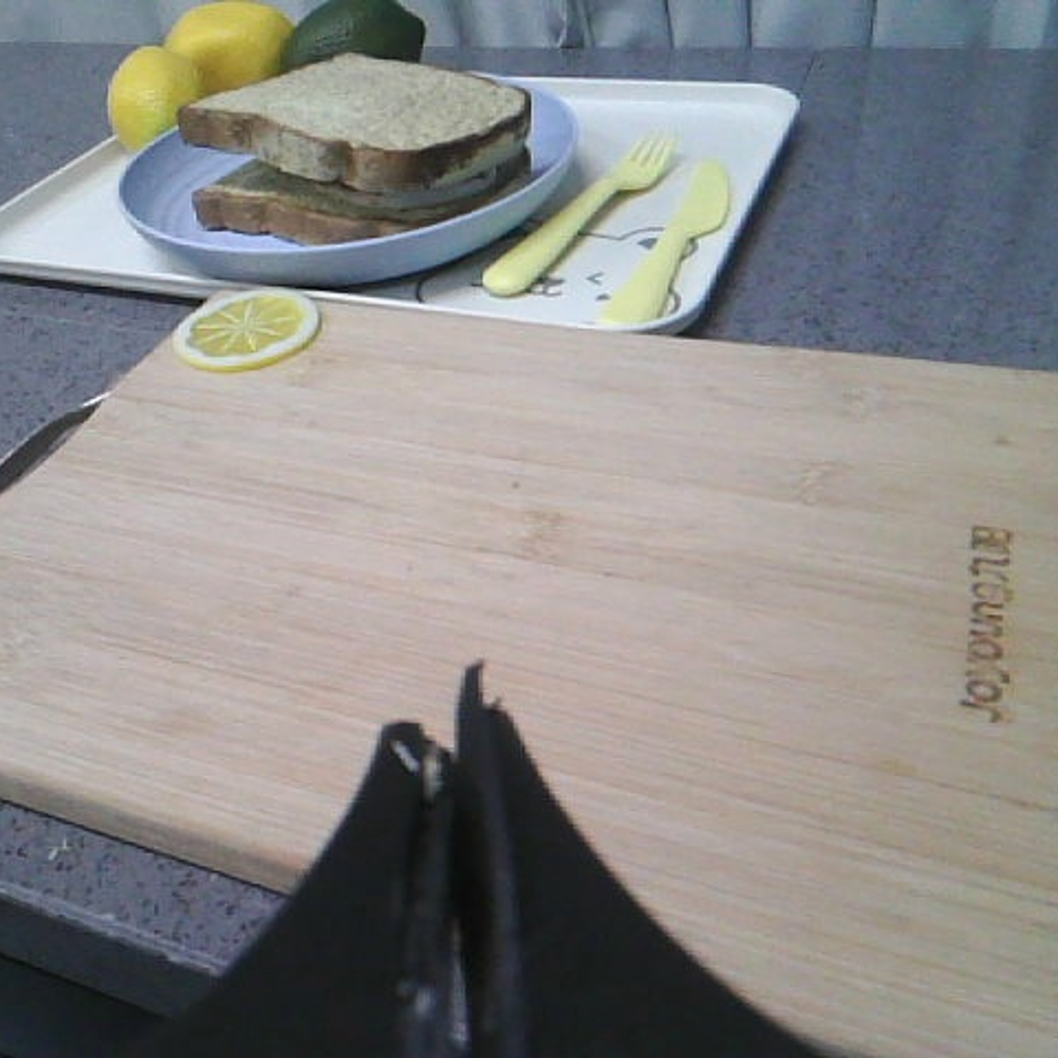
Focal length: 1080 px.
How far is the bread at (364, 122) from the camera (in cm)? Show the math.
Real size ≈ 15.4 cm
Edges: (203, 98), (524, 146)
Size in pixels = √((524 - 203)² + (146 - 98)²) = 325 px
Distance = focal length · real size / size in pixels = 1080 · 15.4 / 325 = 51.2 cm
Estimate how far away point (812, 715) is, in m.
0.260
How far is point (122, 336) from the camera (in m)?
0.485
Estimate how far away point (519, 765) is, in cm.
9.9
